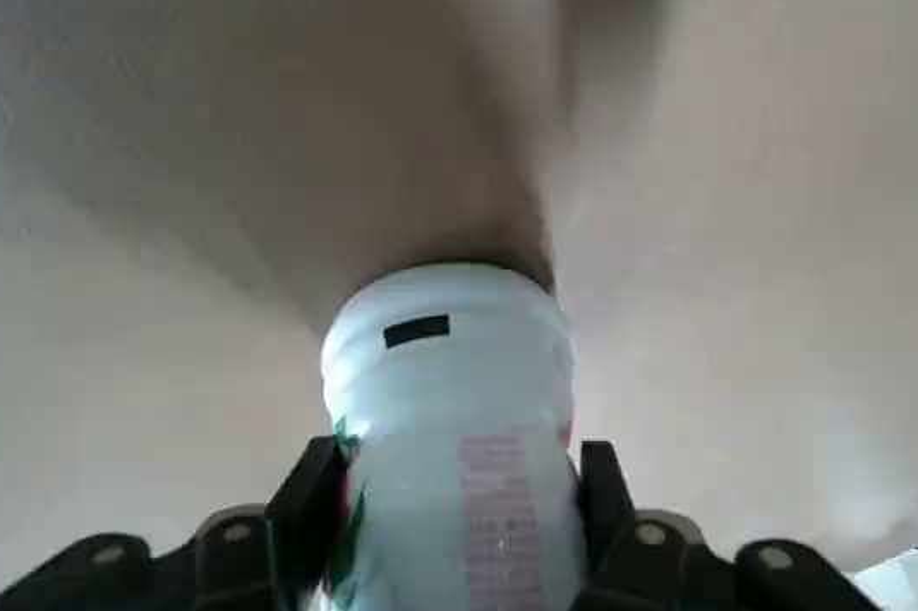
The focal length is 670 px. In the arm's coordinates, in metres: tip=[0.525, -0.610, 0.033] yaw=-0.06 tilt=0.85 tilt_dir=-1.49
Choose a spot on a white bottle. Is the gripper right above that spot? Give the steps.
White bottle: pixel (450, 357)
Where the gripper would land: (447, 324)
Gap right in the picture ~ 0.000 m
Gap up in the picture ~ 0.031 m, after correcting for the viewing angle (in raw pixels, the point is below the landing spot)
Picture right, in the arm's axes = (cos(yaw), sin(yaw)) = (cos(-0.06), sin(-0.06)) = (0.998, -0.060)
Picture up, in the arm's axes = (-sin(yaw), cos(yaw)) = (0.060, 0.998)
Move = gap right * picture right + gap up * picture up = 0.000 * (0.998, -0.060) + 0.031 * (0.060, 0.998) = (0.002, 0.031) m
Target = tip + move = (0.525, -0.610) + (0.002, 0.031) = (0.527, -0.579) m
Length of the move = sqrt(0.002**2 + 0.031**2) = 0.031 m
Lined up (within 0.02 m)? 0.031 >= 0.02, so no
